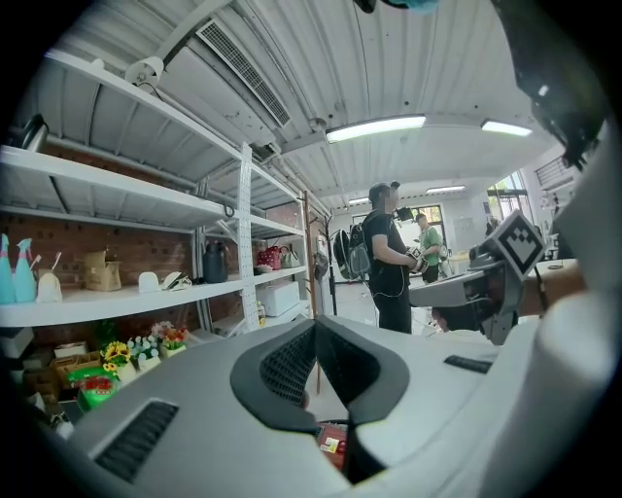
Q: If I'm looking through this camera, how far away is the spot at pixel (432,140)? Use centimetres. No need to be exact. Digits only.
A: 181
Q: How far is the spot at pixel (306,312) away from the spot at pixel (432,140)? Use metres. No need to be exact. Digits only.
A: 3.54
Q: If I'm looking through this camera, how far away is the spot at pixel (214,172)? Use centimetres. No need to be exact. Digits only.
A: 96
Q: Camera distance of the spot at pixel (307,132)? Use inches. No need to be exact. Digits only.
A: 71
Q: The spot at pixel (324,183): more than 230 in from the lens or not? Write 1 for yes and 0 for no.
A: 0
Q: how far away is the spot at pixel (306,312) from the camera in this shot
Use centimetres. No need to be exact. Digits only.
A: 184
